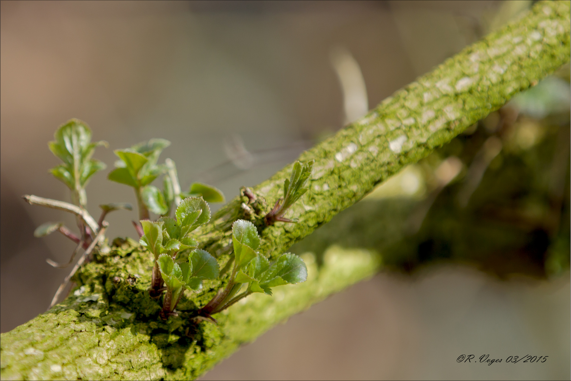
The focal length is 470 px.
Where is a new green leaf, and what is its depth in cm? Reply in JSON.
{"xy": [75, 157], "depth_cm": 17.8}
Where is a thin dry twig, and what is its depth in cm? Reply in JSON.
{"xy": [64, 208], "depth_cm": 16.8}
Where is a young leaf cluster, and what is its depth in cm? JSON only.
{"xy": [173, 244], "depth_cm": 13.8}
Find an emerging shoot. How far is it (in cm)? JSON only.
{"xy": [253, 270], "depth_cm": 14.2}
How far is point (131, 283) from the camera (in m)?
0.158
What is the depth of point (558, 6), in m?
0.208
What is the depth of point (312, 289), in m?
0.238
